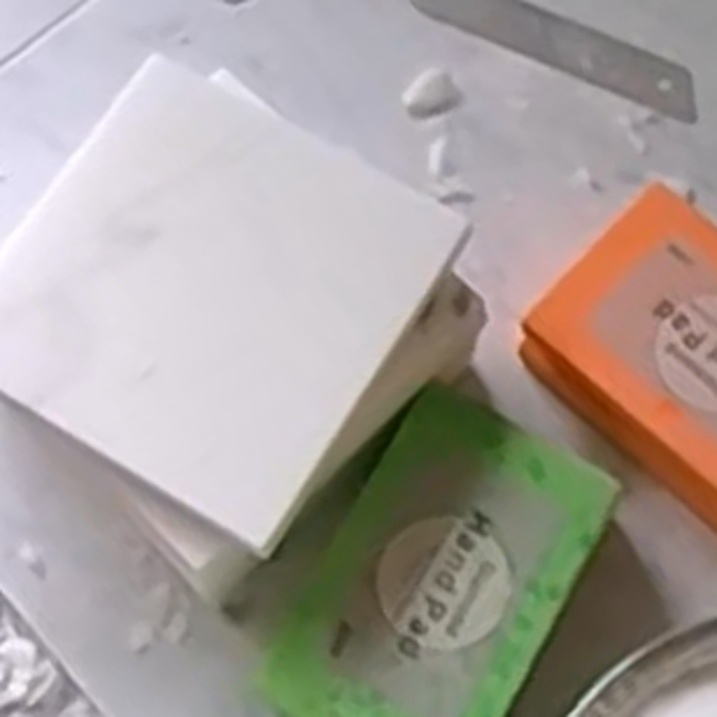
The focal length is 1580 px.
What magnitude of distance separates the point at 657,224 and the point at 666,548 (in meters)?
0.090

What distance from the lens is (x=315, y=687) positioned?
1.310 ft

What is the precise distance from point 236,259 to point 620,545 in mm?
133

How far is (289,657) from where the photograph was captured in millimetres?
401

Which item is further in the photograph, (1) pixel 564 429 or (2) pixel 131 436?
(1) pixel 564 429

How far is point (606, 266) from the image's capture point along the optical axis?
433mm

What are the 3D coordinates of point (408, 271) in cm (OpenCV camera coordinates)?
(1.3, -2.2, 39.9)

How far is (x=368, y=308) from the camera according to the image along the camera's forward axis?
1.299ft

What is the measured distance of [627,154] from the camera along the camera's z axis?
0.479m

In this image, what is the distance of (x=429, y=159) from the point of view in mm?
480

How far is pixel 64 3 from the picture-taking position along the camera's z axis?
0.508m

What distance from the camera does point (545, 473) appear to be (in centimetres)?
41.3

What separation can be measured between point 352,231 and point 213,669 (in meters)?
0.124

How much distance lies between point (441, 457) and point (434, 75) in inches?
5.33

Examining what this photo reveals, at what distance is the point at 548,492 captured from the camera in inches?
16.18

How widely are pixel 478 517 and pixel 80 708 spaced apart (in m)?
0.122

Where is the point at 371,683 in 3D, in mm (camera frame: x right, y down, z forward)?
(3, 81, 398)

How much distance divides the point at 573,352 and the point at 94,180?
136 mm

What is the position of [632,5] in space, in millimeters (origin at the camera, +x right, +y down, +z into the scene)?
(87, -112, 495)
